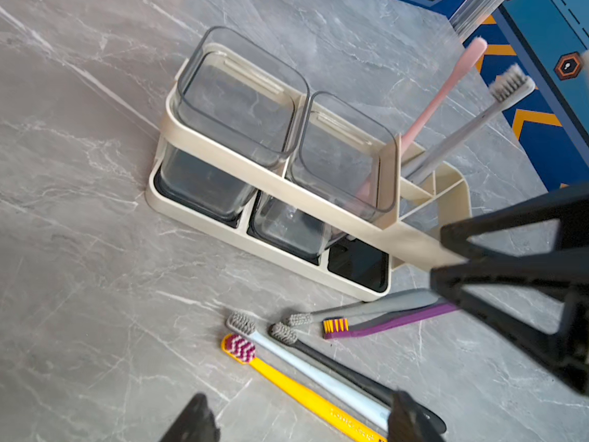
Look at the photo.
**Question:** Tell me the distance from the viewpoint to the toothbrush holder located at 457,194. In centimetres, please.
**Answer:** 27.5 cm

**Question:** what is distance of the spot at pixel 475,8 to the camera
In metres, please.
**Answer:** 0.733 m

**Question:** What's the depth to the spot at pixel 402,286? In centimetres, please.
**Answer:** 36.3 cm

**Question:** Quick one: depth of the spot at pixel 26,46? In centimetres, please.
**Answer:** 28.2 cm

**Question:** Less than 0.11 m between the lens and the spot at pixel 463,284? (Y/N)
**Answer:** N

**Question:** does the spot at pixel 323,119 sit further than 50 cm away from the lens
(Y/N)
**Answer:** N

